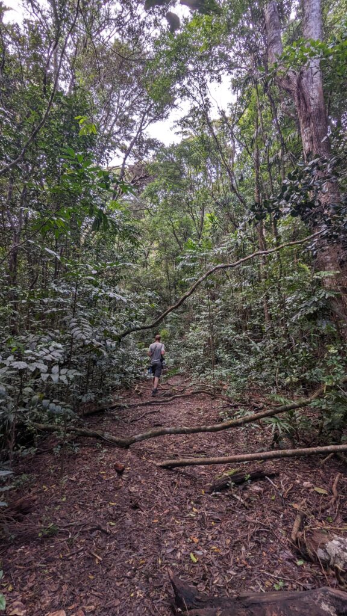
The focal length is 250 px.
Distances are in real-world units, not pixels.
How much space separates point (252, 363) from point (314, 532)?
3350 millimetres

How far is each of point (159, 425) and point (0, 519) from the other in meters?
2.76

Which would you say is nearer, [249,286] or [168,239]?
[249,286]

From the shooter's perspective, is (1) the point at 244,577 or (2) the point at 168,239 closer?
(1) the point at 244,577

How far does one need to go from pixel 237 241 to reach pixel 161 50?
6.79 m

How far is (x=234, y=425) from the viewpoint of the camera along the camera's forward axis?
11.6ft

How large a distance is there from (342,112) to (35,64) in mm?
8004

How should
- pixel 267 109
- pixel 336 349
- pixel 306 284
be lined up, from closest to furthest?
pixel 336 349
pixel 306 284
pixel 267 109

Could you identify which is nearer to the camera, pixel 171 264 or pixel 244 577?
pixel 244 577

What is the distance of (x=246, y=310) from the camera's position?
786 cm

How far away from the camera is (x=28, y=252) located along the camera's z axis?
13.1 feet

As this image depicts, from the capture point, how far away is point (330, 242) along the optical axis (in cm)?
353

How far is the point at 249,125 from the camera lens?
850cm

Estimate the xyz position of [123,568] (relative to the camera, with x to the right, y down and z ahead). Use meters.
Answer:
(-0.38, 2.01, 1.92)

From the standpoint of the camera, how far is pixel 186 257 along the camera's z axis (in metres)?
7.74

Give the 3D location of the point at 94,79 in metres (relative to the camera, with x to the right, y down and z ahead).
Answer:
(-2.91, -8.46, 9.20)

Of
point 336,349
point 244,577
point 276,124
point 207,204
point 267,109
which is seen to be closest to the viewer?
point 244,577

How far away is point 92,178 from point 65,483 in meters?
3.57

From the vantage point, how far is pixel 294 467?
9.96 feet

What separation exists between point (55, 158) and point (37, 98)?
1.34 meters

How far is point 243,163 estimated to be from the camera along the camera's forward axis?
9.48m

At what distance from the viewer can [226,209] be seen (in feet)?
31.6

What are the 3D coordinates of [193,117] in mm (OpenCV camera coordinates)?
(754, -7123, 9281)
